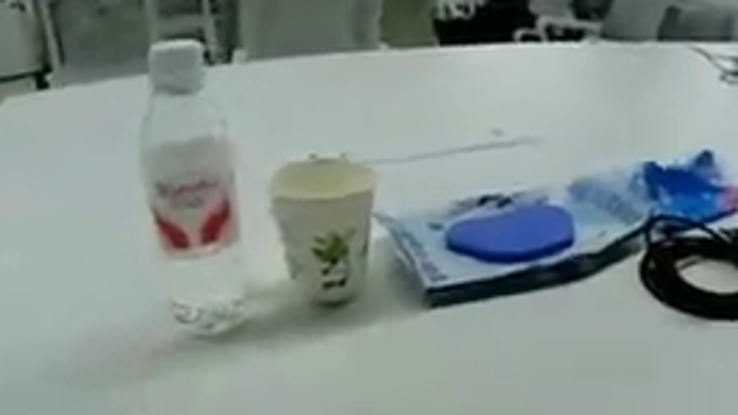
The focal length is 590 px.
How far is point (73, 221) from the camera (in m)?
0.464
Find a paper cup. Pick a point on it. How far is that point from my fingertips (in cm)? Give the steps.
Where the fingertips would meet: at (443, 406), depth: about 12.4 cm
Paper cup: at (324, 232), depth: about 35.6 cm
Forward = object depth - fingertip depth = 35.6 - 12.4 = 23.2 cm
Right of the fingertips: about -7.8 cm
Down from the fingertips: about -1.8 cm
Total distance = sqrt(forward^2 + right^2 + down^2) = sqrt(23.2^2 + (-7.8)^2 + (-1.8)^2) = 24.5 cm
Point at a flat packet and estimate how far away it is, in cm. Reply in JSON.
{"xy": [513, 238], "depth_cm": 45.7}
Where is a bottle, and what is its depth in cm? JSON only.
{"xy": [185, 224], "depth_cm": 30.7}
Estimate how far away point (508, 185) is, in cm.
58.6
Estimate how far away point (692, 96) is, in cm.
99.8
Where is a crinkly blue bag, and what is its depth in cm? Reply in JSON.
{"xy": [689, 188], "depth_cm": 56.5}
